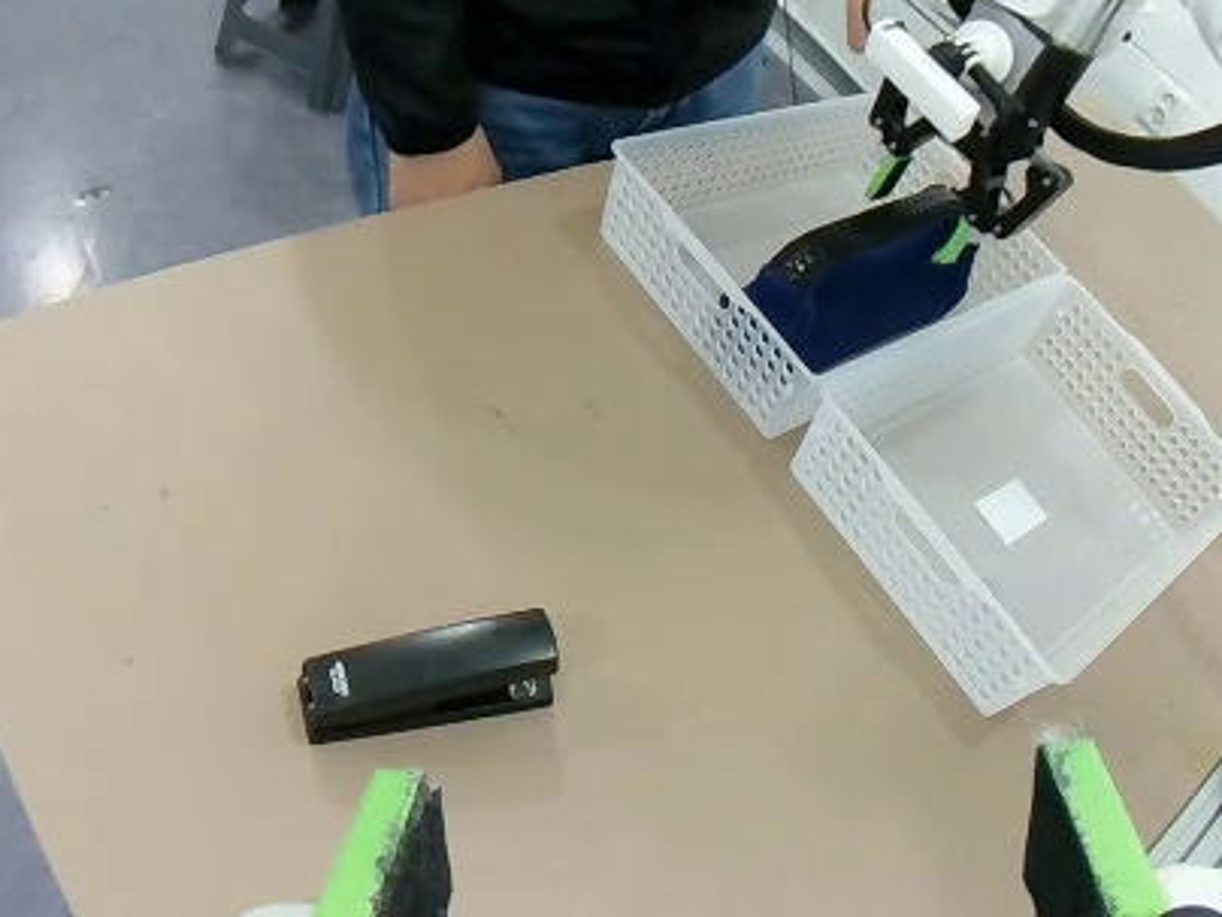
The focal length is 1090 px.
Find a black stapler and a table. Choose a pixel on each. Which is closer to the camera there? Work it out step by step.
Black stapler: pixel (428, 673), depth ≈ 46.4 cm
Table: pixel (152, 470), depth ≈ 51.2 cm
Depths: 46.4 < 51.2
Answer: black stapler
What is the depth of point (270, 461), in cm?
54.1
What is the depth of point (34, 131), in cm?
173.0
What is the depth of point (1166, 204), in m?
1.081
